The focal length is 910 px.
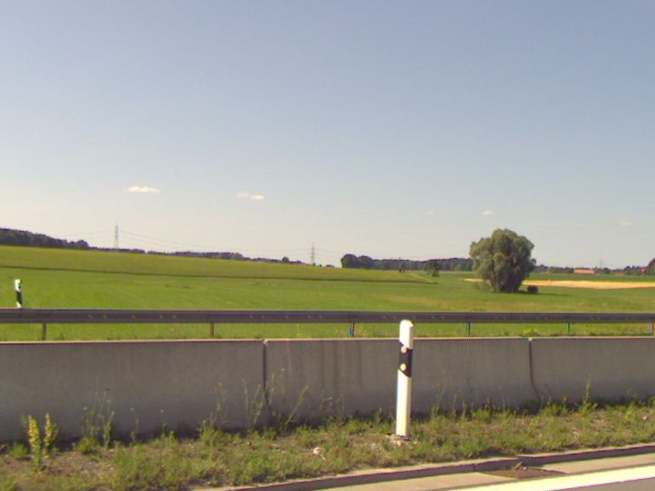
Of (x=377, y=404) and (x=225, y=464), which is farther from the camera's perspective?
(x=377, y=404)

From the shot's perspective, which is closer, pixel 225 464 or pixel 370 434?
pixel 225 464

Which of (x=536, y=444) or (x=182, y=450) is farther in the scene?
(x=536, y=444)

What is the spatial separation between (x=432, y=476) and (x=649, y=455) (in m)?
2.29

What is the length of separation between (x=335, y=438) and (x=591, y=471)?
211 cm

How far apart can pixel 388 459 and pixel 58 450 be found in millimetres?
2693

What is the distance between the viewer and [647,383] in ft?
37.6

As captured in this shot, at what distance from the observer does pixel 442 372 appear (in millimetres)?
9769

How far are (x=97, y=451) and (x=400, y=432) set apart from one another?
9.20ft

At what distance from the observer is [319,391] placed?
8695 mm

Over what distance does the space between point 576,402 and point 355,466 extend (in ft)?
12.5

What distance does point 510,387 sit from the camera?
10.2 meters

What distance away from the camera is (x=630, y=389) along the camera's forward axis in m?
11.2

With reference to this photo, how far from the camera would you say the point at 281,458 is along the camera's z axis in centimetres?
716

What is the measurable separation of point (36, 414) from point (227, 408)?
1.74 metres

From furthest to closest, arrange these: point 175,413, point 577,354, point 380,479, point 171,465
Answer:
point 577,354, point 175,413, point 380,479, point 171,465

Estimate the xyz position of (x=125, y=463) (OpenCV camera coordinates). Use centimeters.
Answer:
(-148, 153, 648)

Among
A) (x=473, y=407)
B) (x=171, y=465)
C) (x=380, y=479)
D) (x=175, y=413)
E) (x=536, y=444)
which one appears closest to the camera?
(x=171, y=465)

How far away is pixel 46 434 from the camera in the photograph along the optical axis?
22.9ft

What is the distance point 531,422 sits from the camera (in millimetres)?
9356

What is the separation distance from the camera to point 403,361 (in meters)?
8.39

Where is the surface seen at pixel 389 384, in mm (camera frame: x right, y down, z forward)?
(555, 1228, 8325)

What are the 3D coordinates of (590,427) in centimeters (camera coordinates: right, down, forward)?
(263, 177, 927)
